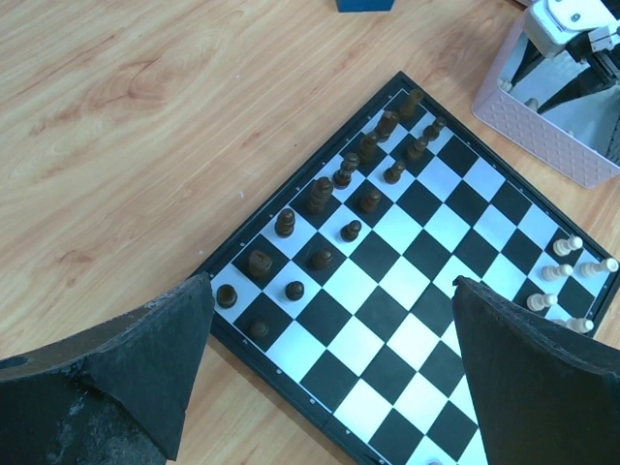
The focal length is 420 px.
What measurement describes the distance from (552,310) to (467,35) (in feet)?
1.093

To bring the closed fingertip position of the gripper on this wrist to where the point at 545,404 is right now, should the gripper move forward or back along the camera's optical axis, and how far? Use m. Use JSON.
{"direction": "back", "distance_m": 0.067}

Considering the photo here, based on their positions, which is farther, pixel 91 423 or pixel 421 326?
pixel 421 326

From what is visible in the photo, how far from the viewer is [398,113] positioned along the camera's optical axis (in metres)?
0.413

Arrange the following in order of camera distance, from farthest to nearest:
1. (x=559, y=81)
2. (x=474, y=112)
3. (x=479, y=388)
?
(x=559, y=81)
(x=474, y=112)
(x=479, y=388)

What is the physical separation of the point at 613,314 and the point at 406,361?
0.250 m

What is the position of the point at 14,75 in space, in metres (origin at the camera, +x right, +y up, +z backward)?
(-0.263, 0.140, -0.388)

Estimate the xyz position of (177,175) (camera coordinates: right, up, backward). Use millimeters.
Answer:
(-118, 51, -386)

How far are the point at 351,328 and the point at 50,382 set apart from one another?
0.299m

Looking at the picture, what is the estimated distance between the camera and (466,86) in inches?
18.49

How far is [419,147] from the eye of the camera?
39.0 centimetres

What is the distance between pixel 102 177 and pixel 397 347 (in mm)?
294

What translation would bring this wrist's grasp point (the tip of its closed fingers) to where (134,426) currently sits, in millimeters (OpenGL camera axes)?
(-47, -24, 56)

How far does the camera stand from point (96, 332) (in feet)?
0.314

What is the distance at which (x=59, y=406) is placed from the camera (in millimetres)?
68

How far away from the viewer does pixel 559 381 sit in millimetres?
77

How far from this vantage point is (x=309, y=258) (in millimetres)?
362

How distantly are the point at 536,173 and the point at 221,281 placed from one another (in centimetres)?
35.8

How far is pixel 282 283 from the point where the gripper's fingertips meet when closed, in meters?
0.207

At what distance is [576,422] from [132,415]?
3.50 inches

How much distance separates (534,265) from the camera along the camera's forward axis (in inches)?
15.56

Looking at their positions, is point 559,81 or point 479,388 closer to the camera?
point 479,388

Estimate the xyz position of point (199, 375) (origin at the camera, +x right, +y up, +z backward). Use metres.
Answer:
(-0.089, -0.115, -0.342)

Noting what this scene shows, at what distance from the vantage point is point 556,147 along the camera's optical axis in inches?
16.94

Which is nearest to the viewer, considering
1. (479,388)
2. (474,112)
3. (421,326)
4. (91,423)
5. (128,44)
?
(91,423)

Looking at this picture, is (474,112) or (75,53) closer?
(75,53)

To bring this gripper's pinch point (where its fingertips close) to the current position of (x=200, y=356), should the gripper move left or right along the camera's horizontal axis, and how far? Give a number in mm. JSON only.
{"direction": "left", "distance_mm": 44}
